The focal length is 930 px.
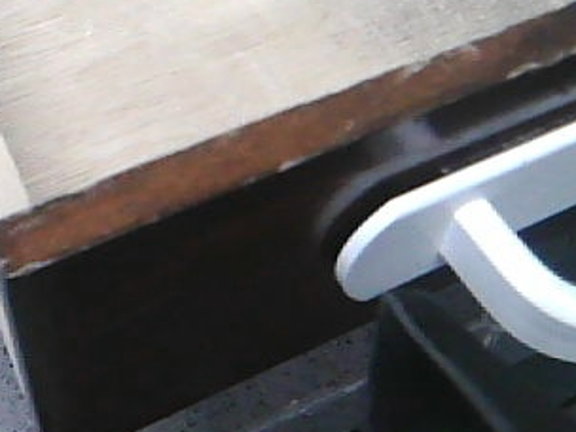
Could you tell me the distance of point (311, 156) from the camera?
0.454ft

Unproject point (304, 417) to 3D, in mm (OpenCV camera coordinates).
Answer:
(4, 65, 320)

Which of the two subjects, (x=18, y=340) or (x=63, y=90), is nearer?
(x=18, y=340)

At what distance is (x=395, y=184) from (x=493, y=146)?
20 mm

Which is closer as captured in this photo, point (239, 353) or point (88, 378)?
point (88, 378)

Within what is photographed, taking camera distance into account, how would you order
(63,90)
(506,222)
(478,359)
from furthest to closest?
(63,90) > (506,222) > (478,359)

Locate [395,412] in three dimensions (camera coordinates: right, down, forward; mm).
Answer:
(11, 21, 111)

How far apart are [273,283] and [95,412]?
4.0 cm

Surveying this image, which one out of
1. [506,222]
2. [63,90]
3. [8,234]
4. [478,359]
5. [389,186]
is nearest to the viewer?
[478,359]

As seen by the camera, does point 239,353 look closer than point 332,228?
No

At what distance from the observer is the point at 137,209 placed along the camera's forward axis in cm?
13.0

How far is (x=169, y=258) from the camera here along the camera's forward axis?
0.461 ft

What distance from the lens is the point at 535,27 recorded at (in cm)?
15.4

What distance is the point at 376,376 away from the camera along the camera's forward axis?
0.386 ft

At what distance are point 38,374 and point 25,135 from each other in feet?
0.304

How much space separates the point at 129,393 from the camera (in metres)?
0.174

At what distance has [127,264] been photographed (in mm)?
136

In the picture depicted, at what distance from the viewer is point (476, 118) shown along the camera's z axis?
154 mm

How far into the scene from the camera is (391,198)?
0.162m

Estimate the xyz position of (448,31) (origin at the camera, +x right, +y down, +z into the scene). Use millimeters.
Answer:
(43, -50, 256)

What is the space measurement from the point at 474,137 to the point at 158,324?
0.199ft

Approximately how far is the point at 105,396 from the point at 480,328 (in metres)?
0.107

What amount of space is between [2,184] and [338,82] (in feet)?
0.388
